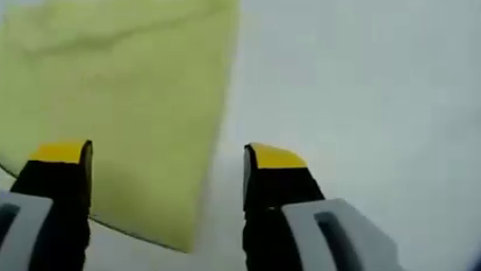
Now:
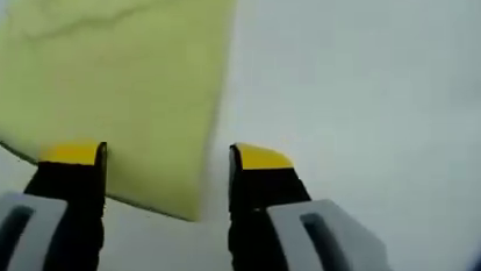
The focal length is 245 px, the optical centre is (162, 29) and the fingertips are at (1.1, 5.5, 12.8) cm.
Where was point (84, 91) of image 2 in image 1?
[80, 112]
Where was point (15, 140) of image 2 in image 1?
[9, 158]
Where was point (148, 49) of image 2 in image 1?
[147, 73]
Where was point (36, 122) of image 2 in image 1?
[31, 142]
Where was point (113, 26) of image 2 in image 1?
[111, 46]
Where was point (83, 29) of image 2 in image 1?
[80, 47]
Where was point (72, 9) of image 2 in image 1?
[70, 24]
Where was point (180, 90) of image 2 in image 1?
[180, 116]
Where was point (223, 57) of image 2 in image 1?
[224, 84]
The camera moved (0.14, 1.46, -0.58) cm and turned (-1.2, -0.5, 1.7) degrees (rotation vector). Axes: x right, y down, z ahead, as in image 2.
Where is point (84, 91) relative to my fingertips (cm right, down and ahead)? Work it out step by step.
Same point in image 1: (80, 112)
Lens distortion: too large to triangulate
Depth by eye ≈ 18.2 cm
Right of the camera ≈ -6.2 cm
Down from the camera ≈ 4.8 cm
Offset = (right, down, depth) - fingertips = (-6.2, 4.8, 18.2) - (1.1, 5.5, 12.8) = (-7.3, -0.7, 5.4) cm
Is that point where the fingertips would close? no
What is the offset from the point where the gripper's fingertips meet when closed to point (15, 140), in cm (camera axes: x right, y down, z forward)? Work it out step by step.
Same point in image 1: (9, 158)
Lens distortion: too large to triangulate
Depth by eye ≈ 16.7 cm
Right of the camera ≈ -12.6 cm
Down from the camera ≈ 9.4 cm
Offset = (right, down, depth) - fingertips = (-12.6, 9.4, 16.7) - (1.1, 5.5, 12.8) = (-13.7, 3.9, 3.9) cm
Is that point where the fingertips would close? no
